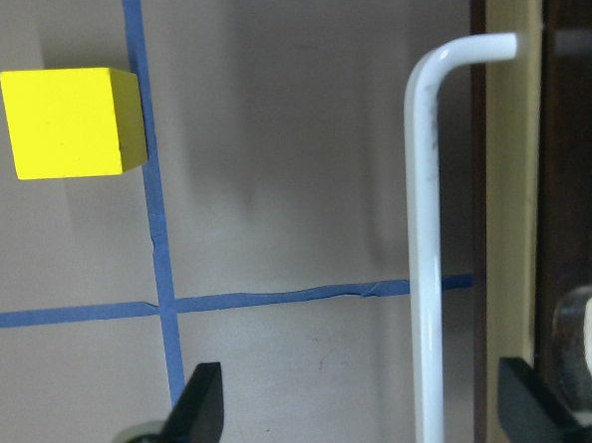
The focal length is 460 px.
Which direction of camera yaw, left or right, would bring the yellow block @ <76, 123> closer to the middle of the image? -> Left
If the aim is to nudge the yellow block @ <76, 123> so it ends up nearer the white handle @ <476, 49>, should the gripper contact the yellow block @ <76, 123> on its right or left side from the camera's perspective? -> Left
